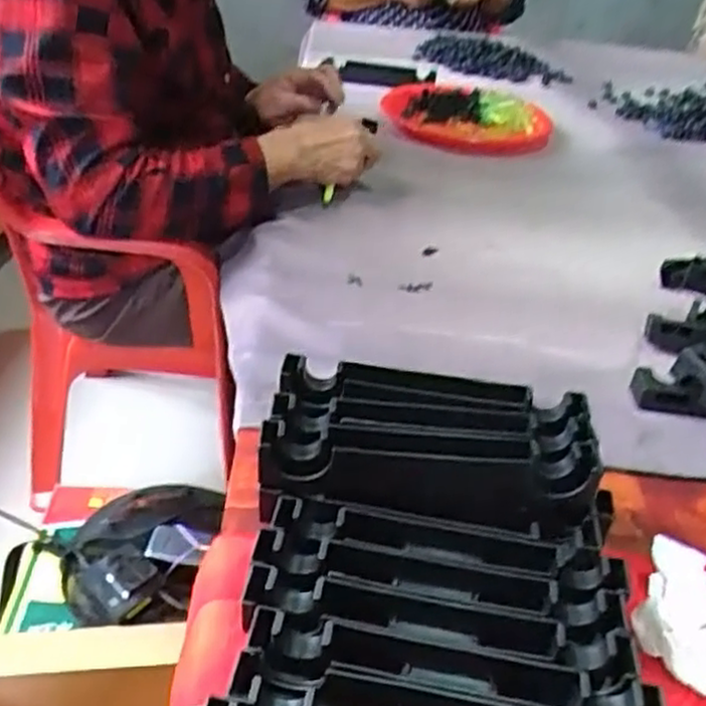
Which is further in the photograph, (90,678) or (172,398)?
(172,398)

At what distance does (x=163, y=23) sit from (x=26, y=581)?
68.1cm

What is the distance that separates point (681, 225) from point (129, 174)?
639mm

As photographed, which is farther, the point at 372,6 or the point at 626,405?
the point at 372,6

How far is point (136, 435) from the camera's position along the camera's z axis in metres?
1.503

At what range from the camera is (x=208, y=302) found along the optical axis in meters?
0.927

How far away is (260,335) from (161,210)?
21.9 cm

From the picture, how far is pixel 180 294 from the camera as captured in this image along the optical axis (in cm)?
92.6

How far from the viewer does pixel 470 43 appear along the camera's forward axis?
1.499 meters

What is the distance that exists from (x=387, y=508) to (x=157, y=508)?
2.179 ft

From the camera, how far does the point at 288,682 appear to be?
36.1cm

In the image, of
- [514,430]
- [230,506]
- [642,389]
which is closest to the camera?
[514,430]

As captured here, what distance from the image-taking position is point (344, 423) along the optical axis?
1.443ft

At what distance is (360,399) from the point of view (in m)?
0.460

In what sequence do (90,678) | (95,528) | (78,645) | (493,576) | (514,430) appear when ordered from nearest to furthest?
(493,576) < (514,430) < (90,678) < (78,645) < (95,528)

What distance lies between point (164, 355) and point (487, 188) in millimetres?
466

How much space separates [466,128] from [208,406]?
2.296 feet

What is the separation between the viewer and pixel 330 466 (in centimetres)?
42.3

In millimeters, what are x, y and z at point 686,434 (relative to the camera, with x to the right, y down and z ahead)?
(263, 65, 591)

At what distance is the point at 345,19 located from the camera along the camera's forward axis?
1.808m

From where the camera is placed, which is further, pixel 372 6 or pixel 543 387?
pixel 372 6

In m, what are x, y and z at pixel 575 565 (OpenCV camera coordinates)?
(0.126, 0.120, 0.423)

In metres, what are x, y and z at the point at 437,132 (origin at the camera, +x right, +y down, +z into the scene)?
(0.128, -0.333, 1.133)
